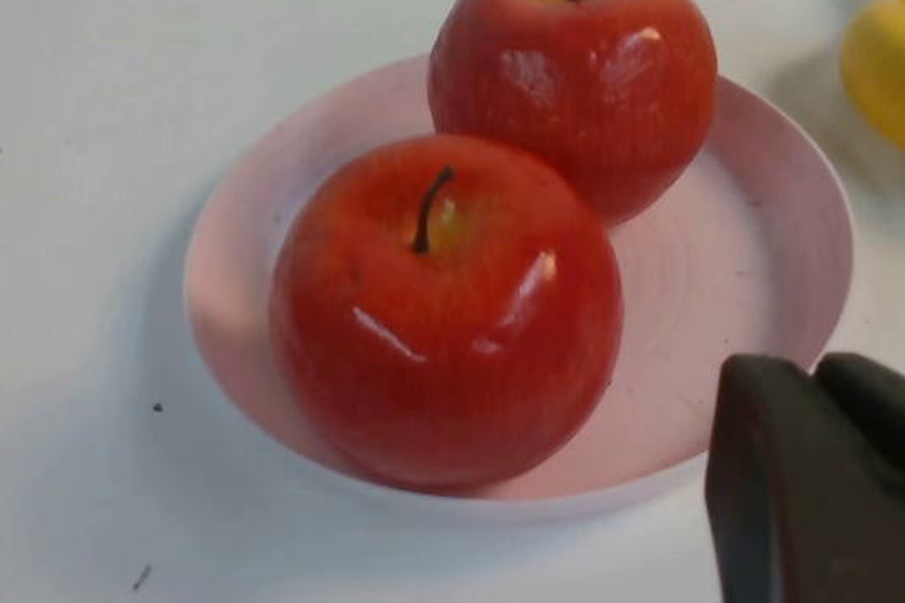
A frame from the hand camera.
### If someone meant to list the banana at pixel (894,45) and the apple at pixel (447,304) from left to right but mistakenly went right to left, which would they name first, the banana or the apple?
the banana

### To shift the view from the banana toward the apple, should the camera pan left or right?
left

